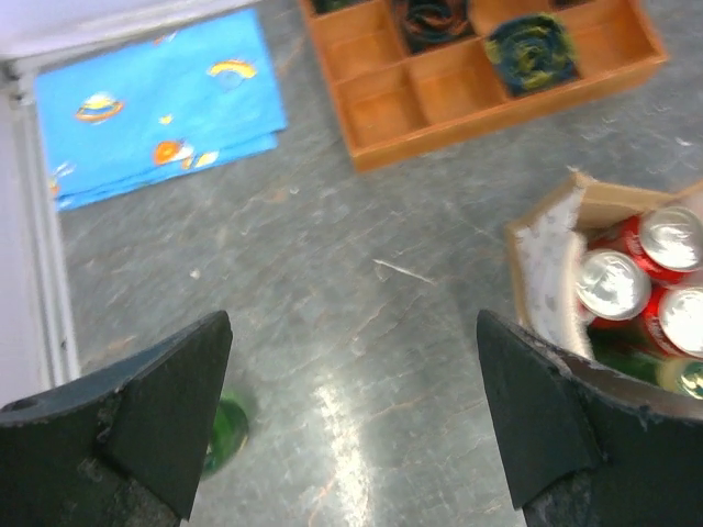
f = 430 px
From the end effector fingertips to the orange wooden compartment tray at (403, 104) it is 406 mm.
